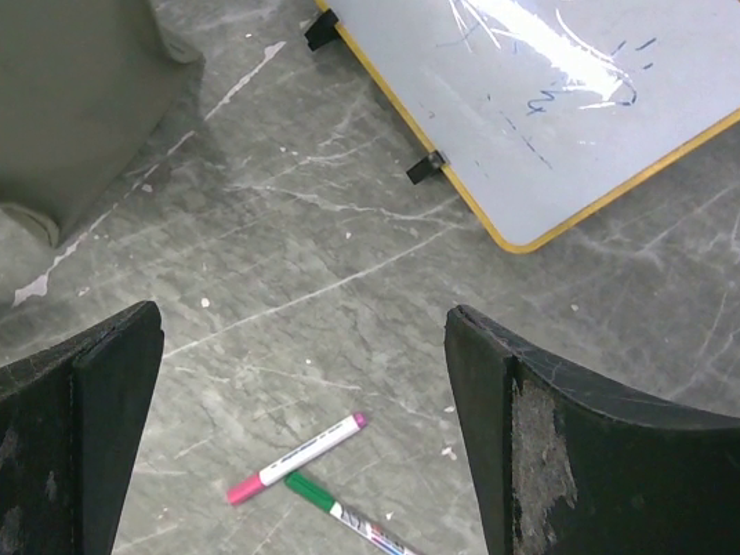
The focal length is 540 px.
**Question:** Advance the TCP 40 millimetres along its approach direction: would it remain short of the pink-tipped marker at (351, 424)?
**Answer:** Yep

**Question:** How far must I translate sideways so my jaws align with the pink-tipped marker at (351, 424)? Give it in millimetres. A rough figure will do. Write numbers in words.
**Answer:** Twenty-four millimetres to the right

